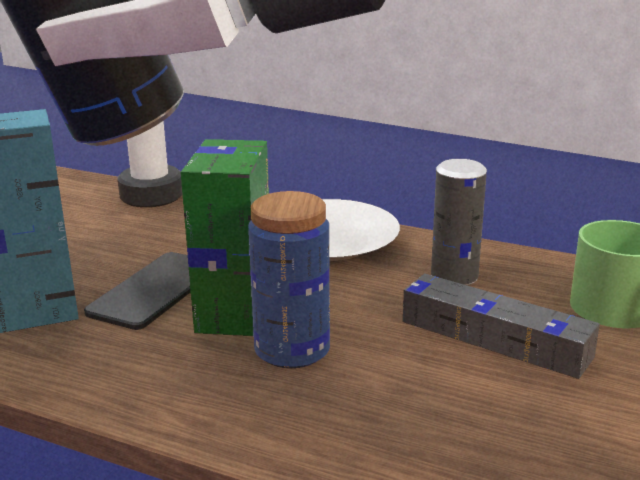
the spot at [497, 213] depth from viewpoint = 3480mm.
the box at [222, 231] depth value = 788mm.
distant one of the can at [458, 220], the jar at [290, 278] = The can.
